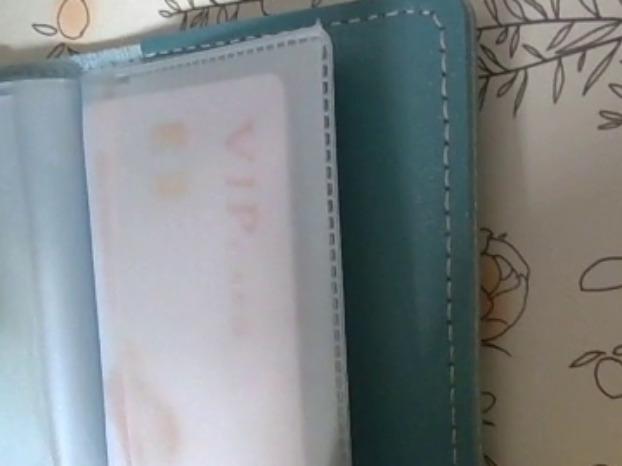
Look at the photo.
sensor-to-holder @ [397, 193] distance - 9 cm
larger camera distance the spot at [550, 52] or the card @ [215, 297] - The card @ [215, 297]
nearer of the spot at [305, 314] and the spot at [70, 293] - The spot at [305, 314]
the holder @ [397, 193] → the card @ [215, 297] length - 3 cm
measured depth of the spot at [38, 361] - 14 cm
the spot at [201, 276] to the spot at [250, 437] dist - 3 cm
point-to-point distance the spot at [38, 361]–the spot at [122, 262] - 3 cm
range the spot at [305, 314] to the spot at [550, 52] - 5 cm
